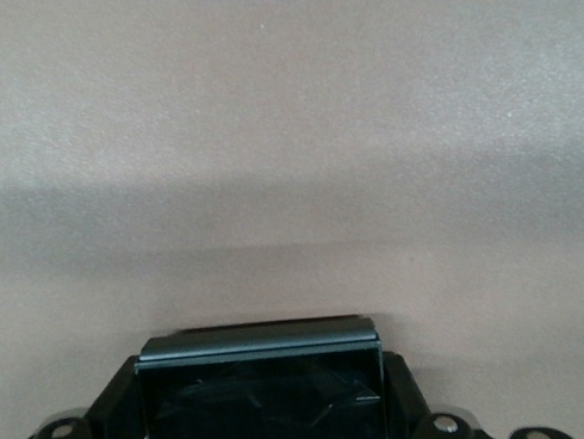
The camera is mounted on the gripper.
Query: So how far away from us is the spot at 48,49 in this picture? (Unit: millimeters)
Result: 146 millimeters.
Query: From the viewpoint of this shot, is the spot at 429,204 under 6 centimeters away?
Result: No.
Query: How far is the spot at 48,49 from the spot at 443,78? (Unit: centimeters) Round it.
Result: 13 centimeters.
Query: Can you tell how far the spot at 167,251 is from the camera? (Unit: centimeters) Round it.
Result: 15 centimeters.
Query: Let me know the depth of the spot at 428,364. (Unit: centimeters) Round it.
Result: 15 centimeters.
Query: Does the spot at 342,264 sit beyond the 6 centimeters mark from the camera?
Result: Yes.
